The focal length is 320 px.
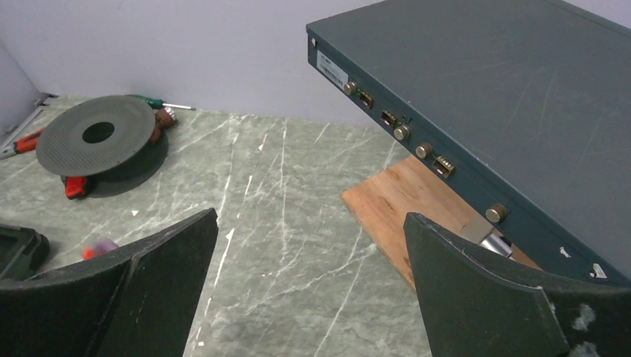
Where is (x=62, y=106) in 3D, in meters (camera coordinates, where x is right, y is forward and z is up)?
(-0.585, 0.720, 0.159)

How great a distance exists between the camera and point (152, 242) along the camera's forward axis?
0.102 metres

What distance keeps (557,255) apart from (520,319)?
0.573 feet

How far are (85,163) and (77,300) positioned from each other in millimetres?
585

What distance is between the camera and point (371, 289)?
48.3 cm

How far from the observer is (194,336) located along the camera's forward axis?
1.455ft

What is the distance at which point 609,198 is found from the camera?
0.202 meters

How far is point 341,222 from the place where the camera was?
55.0cm

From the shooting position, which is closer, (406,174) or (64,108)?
(406,174)

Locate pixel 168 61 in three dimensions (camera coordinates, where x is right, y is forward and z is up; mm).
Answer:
(-304, 637, 230)

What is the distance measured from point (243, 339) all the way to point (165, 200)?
0.925ft

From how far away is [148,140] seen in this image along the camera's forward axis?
0.567 metres

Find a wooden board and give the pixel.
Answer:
(409, 204)

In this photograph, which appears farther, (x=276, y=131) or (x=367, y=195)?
(x=276, y=131)

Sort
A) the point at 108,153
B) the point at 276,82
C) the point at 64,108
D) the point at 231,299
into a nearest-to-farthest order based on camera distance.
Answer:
1. the point at 231,299
2. the point at 108,153
3. the point at 276,82
4. the point at 64,108

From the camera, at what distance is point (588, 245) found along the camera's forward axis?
0.595 feet

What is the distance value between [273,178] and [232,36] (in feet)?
0.868

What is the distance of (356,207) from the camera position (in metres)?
0.555
